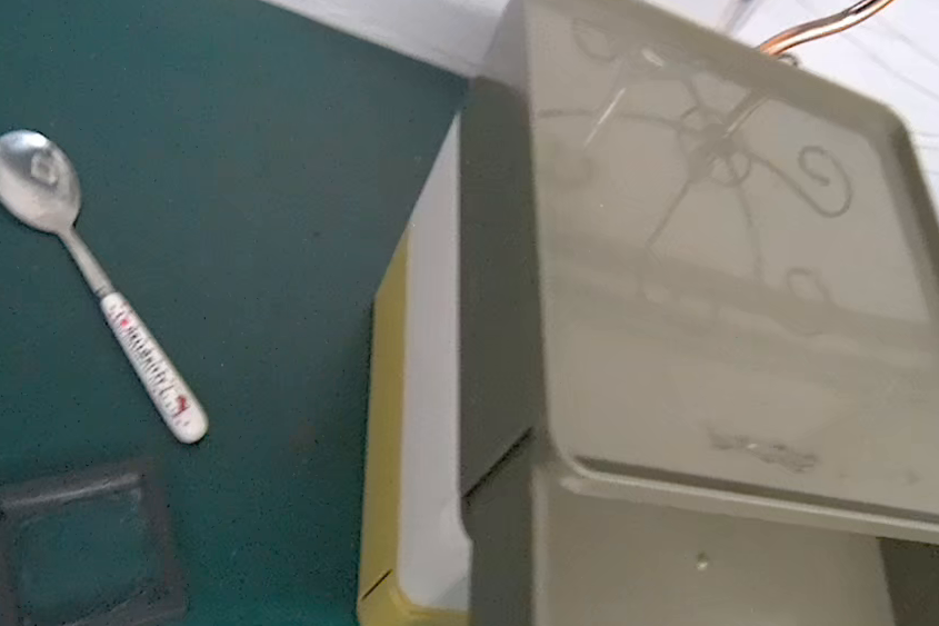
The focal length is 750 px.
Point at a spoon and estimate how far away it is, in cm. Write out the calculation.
Location: (27, 168)
Edges: (1, 135), (189, 388)
Apparent size = √((189 - 1)² + (388 - 135)²) = 315 px
Real size ≈ 15.1 cm
Distance = focal length · real size / apparent size = 750 · 15.1 / 315 = 36.0 cm
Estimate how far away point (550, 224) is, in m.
0.228
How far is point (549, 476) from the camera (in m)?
0.196
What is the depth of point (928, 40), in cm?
55.8
